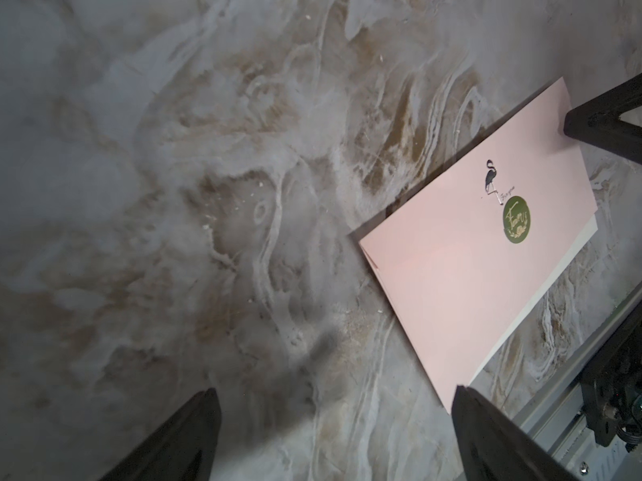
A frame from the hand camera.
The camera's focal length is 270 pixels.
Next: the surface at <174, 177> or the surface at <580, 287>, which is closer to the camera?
The surface at <174, 177>.
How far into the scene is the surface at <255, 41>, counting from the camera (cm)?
Approx. 11.7 cm.
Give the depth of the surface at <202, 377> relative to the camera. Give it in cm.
Approx. 10.4 cm.
